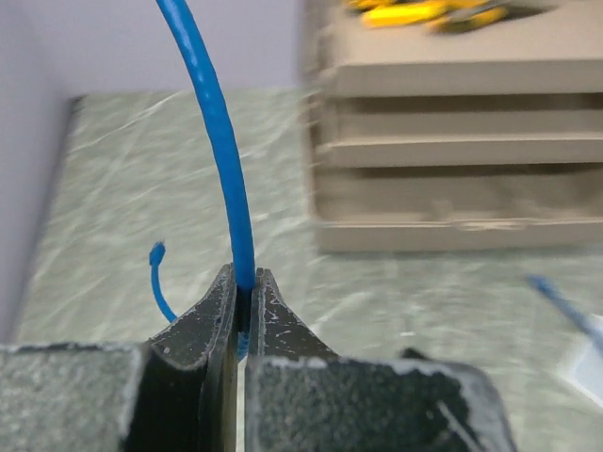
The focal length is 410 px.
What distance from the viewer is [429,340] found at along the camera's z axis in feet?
1.738

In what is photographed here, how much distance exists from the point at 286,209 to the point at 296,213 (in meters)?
0.015

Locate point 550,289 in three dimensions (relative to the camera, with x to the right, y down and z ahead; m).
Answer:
(0.333, 0.086, 0.570)

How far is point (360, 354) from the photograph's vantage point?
51.6 cm

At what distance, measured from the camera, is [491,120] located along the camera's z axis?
20.53 inches

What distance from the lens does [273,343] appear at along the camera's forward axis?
80 millimetres

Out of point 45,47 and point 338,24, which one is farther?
point 45,47

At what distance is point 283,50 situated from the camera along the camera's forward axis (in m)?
0.672

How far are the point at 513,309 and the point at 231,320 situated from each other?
0.553m

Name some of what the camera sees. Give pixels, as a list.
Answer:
- thin blue patch cable (220, 141)

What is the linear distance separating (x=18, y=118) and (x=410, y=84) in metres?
0.546

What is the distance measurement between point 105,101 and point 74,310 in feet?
1.253

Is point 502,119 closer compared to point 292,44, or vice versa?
point 502,119

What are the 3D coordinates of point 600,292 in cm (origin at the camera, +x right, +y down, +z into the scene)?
(39.9, 8.9, 57.3)

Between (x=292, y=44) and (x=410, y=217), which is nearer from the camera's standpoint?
(x=410, y=217)

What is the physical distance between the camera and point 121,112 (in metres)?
0.686

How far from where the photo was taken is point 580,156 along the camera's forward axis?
1.636 ft

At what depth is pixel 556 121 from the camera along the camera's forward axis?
20.62 inches
